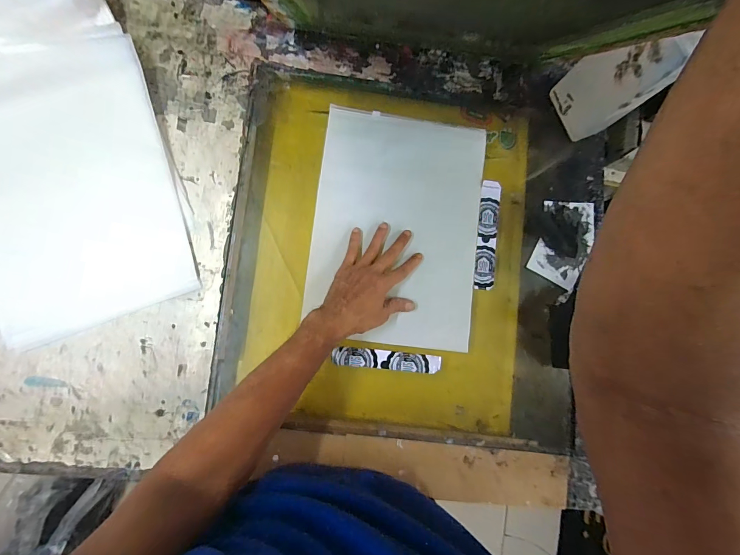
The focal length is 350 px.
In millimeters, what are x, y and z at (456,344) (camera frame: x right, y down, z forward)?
(128, 100, 526)

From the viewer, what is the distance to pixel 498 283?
0.592 m

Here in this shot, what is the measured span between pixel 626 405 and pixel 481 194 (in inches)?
16.15

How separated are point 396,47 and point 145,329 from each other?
1.841 ft

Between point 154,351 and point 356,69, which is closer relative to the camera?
point 154,351

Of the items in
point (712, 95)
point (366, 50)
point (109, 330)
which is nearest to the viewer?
point (712, 95)

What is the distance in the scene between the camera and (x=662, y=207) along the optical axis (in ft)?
0.482

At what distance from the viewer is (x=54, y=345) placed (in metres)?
0.474

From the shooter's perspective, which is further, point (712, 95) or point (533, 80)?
point (533, 80)

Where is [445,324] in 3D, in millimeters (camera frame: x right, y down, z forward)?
(113, 71, 534)

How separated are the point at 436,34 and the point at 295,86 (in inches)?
9.10

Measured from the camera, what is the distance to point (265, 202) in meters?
0.561

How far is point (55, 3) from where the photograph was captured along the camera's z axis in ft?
1.516

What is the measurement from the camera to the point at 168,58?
52.4 cm

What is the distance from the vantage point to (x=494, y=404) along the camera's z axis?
55.4cm

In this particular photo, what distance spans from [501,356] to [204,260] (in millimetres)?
479

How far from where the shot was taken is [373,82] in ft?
1.811

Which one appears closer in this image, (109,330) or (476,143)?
(109,330)

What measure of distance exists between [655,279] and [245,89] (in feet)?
1.854

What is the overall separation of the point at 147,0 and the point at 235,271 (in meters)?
0.428

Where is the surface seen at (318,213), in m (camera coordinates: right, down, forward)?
(-0.076, -0.094, 0.521)

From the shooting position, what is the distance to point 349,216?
527 mm

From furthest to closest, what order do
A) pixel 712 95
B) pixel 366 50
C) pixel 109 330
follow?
pixel 366 50
pixel 109 330
pixel 712 95
